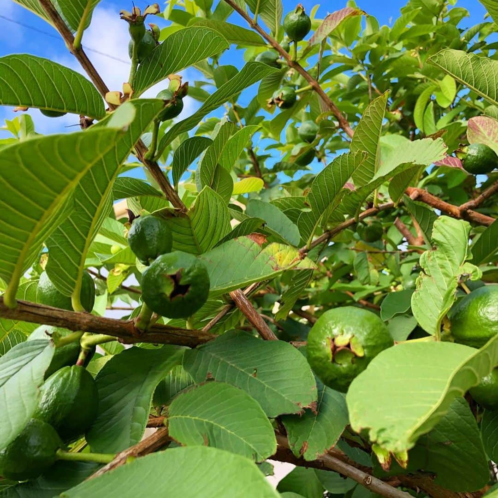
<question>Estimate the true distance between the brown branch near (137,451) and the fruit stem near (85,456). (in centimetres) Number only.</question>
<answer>3.3</answer>
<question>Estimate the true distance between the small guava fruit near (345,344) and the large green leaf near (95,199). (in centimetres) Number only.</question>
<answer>14.7</answer>
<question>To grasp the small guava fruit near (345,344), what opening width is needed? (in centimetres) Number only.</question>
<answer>4.3</answer>
